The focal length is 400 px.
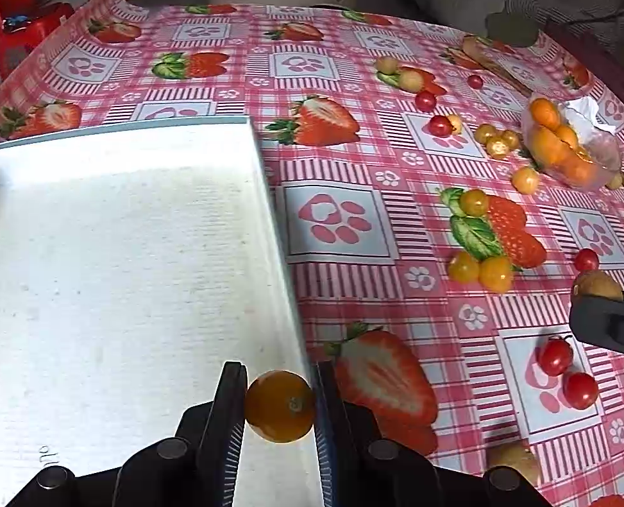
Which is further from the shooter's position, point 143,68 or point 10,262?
point 143,68

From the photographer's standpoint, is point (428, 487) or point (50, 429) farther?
point (50, 429)

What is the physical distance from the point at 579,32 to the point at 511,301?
148.5 cm

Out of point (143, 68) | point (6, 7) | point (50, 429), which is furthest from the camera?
point (6, 7)

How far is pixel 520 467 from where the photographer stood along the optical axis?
0.15m

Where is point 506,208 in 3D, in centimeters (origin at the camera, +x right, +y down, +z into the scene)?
(16.1, -3.8, 29.9)

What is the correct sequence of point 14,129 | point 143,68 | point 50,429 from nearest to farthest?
point 50,429, point 14,129, point 143,68

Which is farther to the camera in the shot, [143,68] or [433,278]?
[143,68]

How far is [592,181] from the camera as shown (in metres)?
0.31

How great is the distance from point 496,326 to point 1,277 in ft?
1.01

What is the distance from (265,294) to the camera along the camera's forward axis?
21.2 cm

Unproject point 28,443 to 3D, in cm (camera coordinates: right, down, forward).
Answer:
(-13.2, 8.8, 13.5)

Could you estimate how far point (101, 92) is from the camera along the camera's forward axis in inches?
13.55

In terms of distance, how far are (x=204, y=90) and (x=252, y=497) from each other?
0.35 m

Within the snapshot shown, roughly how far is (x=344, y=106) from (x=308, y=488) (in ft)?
1.06

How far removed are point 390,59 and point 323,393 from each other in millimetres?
422

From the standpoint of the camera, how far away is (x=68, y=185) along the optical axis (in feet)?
0.80

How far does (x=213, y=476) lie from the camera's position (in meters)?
0.07

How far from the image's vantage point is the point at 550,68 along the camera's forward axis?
1.891 feet

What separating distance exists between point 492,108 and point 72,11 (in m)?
2.07

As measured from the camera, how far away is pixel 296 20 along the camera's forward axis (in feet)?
1.72

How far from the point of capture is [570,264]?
10.63 inches

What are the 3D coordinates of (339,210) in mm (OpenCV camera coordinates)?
(19, -29, 267)
